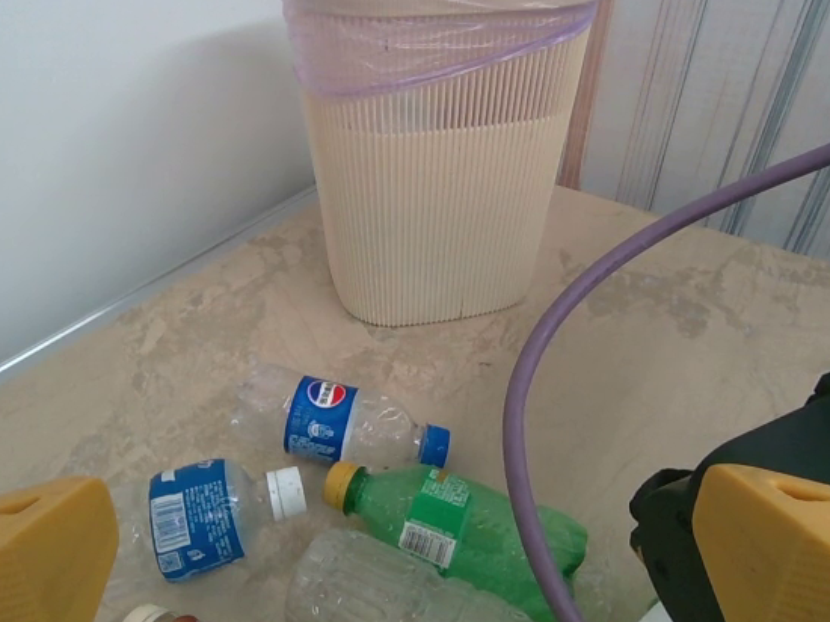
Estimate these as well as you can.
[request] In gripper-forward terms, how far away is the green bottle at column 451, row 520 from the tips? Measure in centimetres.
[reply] 17.1 cm.
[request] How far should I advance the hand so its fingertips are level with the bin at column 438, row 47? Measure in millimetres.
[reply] Something like 355 mm.
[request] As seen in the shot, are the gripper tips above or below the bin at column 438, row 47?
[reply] In the shot, the gripper tips are below the bin at column 438, row 47.
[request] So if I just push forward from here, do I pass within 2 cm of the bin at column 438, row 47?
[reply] no
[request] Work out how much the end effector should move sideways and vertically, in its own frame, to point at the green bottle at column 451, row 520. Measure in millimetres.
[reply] It's 31 mm right and 196 mm down.
